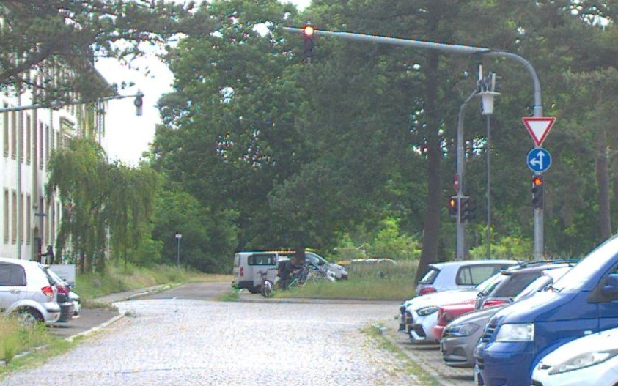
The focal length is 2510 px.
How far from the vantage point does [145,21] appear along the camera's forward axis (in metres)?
65.7

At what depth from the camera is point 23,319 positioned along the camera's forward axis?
43996 millimetres

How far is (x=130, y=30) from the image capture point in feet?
218

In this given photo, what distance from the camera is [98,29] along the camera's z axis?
6372 centimetres

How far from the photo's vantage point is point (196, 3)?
66441 millimetres

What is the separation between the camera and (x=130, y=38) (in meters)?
65.2

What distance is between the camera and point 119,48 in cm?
6477
